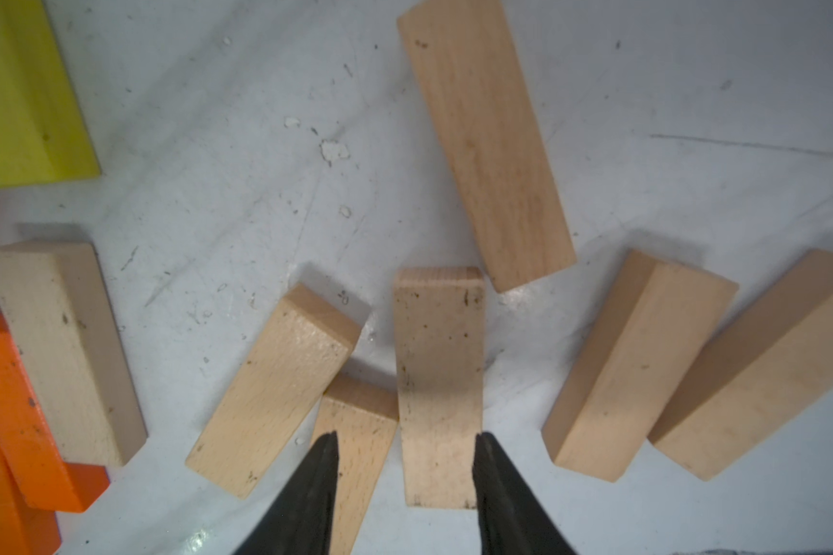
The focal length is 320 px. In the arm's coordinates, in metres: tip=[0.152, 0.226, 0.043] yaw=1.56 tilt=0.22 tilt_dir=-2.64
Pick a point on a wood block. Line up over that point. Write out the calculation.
Wood block: at (667, 301)
Where the gripper would land: (414, 404)
Offset right in the image ≈ 0.073 m
Offset up in the image ≈ 0.041 m
Image right, in the arm's axes = (cos(yaw), sin(yaw)) = (cos(1.56), sin(1.56)) = (0.011, 1.000)
Image up, in the arm's axes = (-sin(yaw), cos(yaw)) = (-1.000, 0.011)
Move = offset right × image right + offset up × image up = 0.073 × (0.011, 1.000) + 0.041 × (-1.000, 0.011) = (-0.040, 0.073) m
Target = tip + move = (0.152, 0.226) + (-0.040, 0.073) = (0.112, 0.299) m
Length of the move = √((-0.040)² + 0.073²) = 0.083 m
Lined up before the move (within 0.02 m)? 0.083 ≥ 0.02, so no
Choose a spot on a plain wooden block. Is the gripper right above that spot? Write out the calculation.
Plain wooden block: at (455, 32)
Where the gripper would land: (414, 404)
Offset right in the image ≈ 0.009 m
Offset up in the image ≈ 0.105 m
Image right, in the arm's axes = (cos(yaw), sin(yaw)) = (cos(1.56), sin(1.56)) = (0.011, 1.000)
Image up, in the arm's axes = (-sin(yaw), cos(yaw)) = (-1.000, 0.011)
Move = offset right × image right + offset up × image up = 0.009 × (0.011, 1.000) + 0.105 × (-1.000, 0.011) = (-0.105, 0.010) m
Target = tip + move = (0.152, 0.226) + (-0.105, 0.010) = (0.047, 0.236) m
Length of the move = √((-0.105)² + 0.010²) = 0.105 m
Lined up (within 0.02 m)? 0.105 ≥ 0.02, so no
